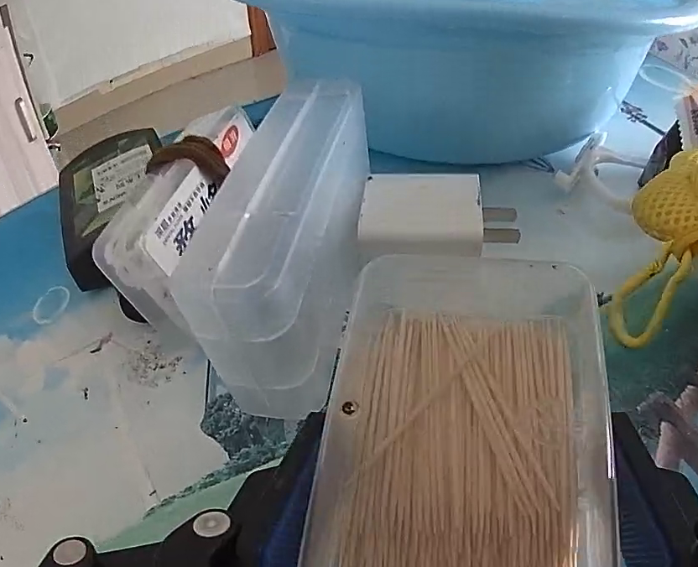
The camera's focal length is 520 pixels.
Input: How far away from the viewer does the spot at pixel x=414, y=293 sit? Use centimeters. Roughly is fine.
Output: From the viewpoint of this photo, the spot at pixel x=414, y=293 is 13cm away.
Input: Need the farther of the spot at pixel x=585, y=479 and the spot at pixel x=685, y=293 from the camera.
Output: Given the spot at pixel x=585, y=479 and the spot at pixel x=685, y=293, the farther one from the lens is the spot at pixel x=685, y=293.
Input: Find the depth of the spot at pixel x=400, y=219. Use centimeters. Roughly is fine.
Output: From the viewpoint of this photo, the spot at pixel x=400, y=219 is 18cm away.
Input: Estimate depth: the spot at pixel x=649, y=25. Use centimeters. Roughly is fine.
Output: The estimated depth of the spot at pixel x=649, y=25 from the camera is 14cm.
Input: What's the distance to the spot at pixel x=554, y=512 from the camera position? Use centimeters. Roughly is fine.
Output: From the look of it, the spot at pixel x=554, y=512 is 9cm from the camera.
Input: distance the spot at pixel x=585, y=479 and the spot at pixel x=554, y=512
Use centimeters. Roughly is fine.
Output: The estimated distance from the spot at pixel x=554, y=512 to the spot at pixel x=585, y=479 is 1cm.
Input: Guess how far the spot at pixel x=136, y=198 is from the lens. Use centimeters. Roughly is fine.
Output: From the lens, the spot at pixel x=136, y=198 is about 16cm away.
